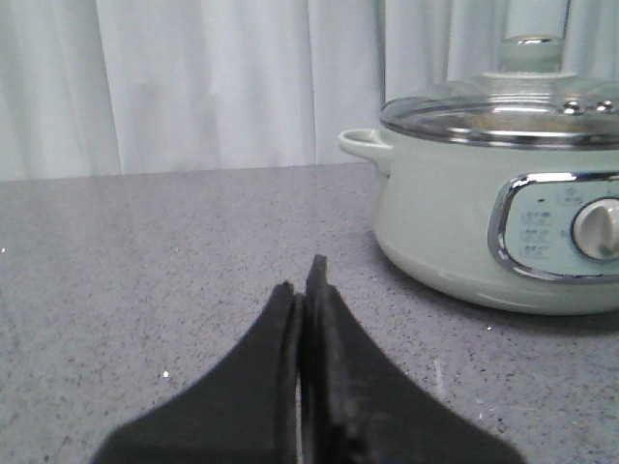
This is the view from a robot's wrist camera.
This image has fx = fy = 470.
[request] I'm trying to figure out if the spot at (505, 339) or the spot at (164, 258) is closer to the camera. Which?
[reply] the spot at (505, 339)
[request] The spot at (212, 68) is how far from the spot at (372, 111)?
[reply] about 260 mm
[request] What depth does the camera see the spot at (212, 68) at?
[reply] about 722 mm
